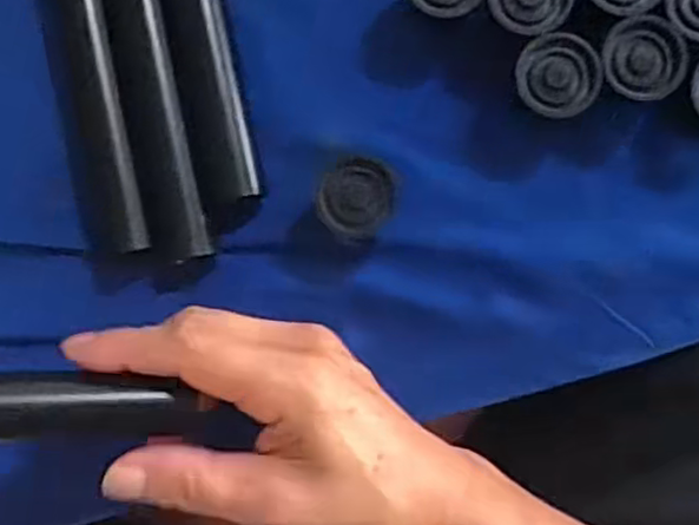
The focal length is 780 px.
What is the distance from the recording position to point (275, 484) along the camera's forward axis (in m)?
0.28

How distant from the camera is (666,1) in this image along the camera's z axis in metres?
0.32

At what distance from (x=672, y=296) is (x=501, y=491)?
0.12 meters

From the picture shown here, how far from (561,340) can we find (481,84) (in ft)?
0.39

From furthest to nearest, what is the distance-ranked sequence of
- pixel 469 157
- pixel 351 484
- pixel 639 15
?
pixel 469 157 > pixel 639 15 > pixel 351 484

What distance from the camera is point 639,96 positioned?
314 millimetres

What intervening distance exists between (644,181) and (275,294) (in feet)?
0.57

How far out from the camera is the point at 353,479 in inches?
11.26

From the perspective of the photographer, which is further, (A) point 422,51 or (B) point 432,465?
(A) point 422,51

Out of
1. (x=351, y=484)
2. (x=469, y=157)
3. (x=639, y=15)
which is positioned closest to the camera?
(x=351, y=484)

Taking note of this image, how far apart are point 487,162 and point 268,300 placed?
11.6 cm

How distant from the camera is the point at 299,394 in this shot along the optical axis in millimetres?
276

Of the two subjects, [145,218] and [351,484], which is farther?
[145,218]

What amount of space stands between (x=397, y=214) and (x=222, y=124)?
0.09m

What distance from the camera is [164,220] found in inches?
13.56

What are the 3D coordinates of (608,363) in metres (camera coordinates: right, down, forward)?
(0.116, 0.045, 0.347)

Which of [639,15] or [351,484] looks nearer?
[351,484]

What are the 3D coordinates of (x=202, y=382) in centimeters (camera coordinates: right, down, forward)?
(-5.1, 4.2, 27.8)

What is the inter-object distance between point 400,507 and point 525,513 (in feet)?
0.18

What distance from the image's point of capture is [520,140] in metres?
0.35

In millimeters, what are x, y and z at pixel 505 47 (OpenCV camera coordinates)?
(69, -95, 343)

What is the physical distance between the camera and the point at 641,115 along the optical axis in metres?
0.34

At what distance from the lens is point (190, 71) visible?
1.131ft
